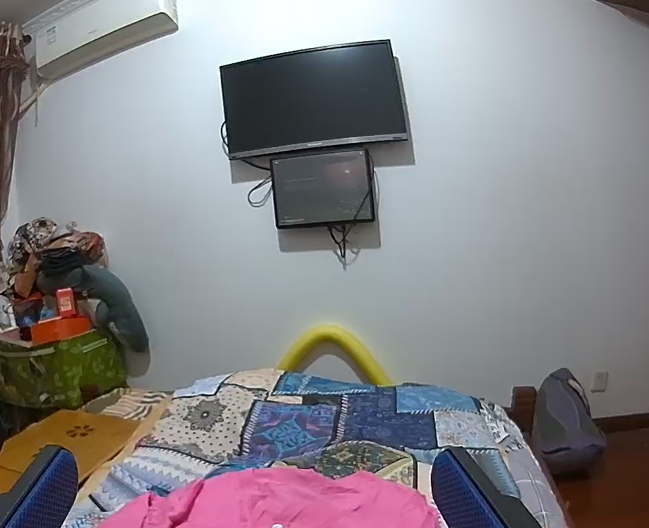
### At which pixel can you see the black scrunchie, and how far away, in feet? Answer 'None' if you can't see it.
None

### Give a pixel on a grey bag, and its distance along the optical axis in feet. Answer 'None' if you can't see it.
<564, 422>, 4.3 ft

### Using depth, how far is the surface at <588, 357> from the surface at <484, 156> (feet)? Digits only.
3.1

